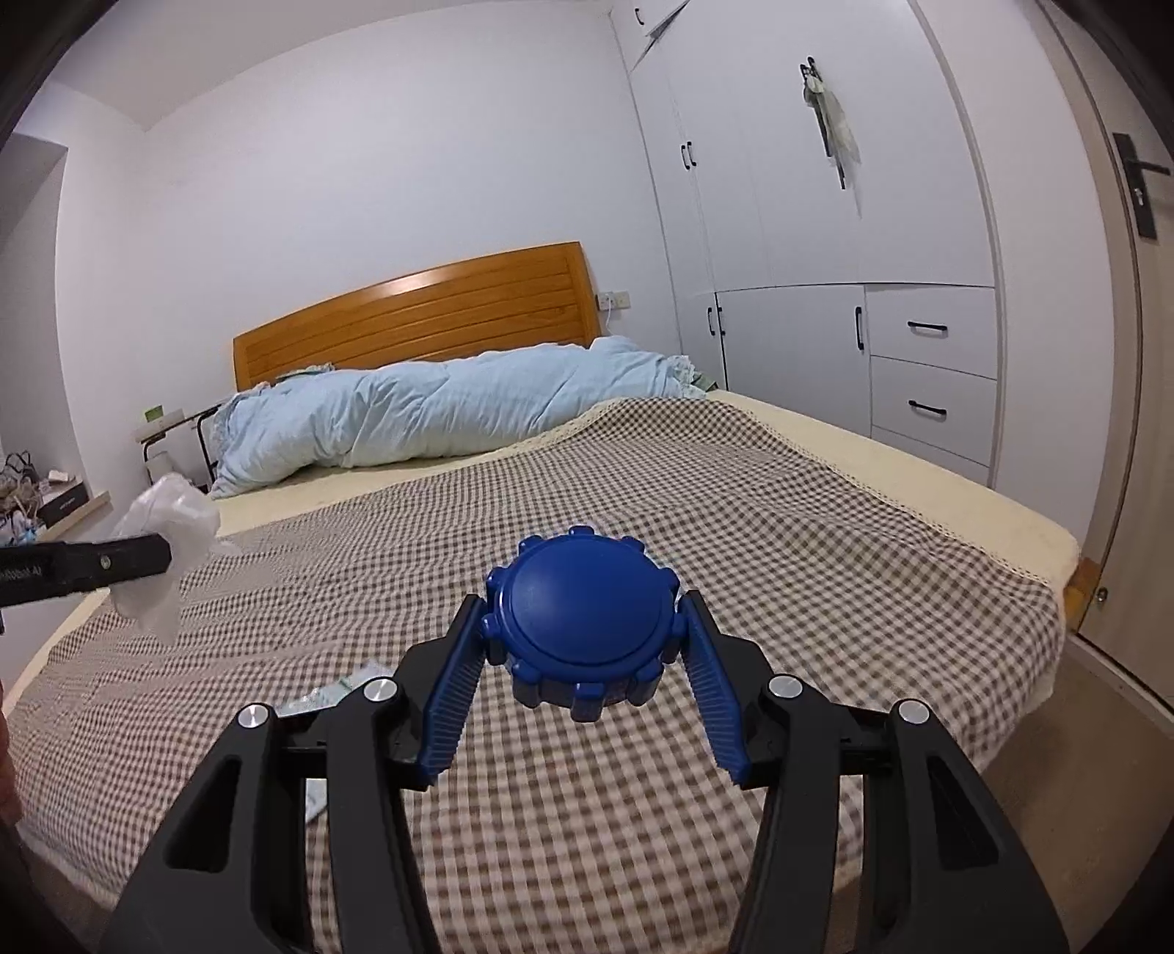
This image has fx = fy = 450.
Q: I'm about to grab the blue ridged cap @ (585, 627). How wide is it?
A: 4.8 centimeters.
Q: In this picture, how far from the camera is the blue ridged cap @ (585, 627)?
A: 10.2 centimeters.
